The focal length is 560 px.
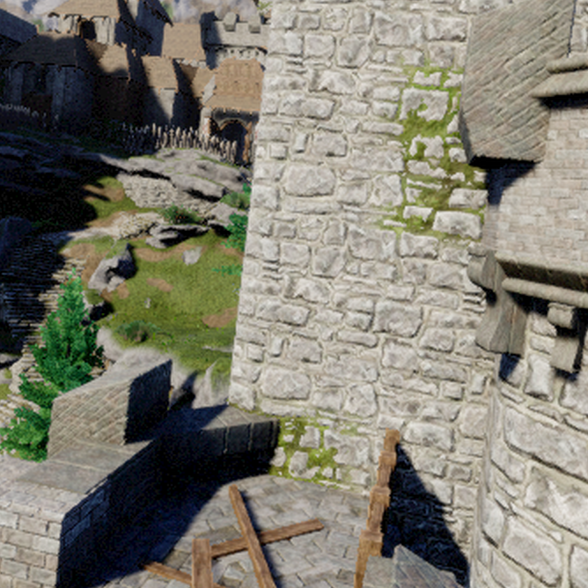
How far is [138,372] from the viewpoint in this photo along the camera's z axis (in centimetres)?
907

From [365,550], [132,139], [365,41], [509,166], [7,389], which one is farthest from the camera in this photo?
[132,139]

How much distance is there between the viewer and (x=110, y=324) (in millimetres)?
30525

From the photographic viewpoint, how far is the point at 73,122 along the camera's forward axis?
47.6m

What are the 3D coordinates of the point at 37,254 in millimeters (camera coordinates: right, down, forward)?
(-15880, -2677, 36471)

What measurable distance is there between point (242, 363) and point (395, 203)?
158 inches

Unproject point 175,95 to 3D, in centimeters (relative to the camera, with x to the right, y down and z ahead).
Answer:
(-1078, -1829, 5093)

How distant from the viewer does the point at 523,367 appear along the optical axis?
7698mm

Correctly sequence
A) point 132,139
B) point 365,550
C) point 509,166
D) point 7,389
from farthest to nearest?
point 132,139, point 7,389, point 509,166, point 365,550

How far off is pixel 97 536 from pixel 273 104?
7043mm

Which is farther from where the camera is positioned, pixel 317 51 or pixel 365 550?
pixel 317 51

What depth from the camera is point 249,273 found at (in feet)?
33.8

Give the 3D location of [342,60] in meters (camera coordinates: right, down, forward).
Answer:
(0.84, -4.02, 9.26)

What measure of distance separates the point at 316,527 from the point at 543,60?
290 inches

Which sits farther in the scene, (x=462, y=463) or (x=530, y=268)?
(x=462, y=463)

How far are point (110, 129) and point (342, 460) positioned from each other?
45258 mm

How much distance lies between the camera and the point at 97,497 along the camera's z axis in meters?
7.62

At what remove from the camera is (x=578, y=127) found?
21.0 ft

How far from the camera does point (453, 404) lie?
9559mm

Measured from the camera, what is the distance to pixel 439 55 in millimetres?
8858

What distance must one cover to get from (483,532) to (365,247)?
4.72 metres

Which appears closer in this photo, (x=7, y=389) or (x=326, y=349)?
(x=326, y=349)

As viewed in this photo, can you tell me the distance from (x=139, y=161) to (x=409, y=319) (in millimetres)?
37811
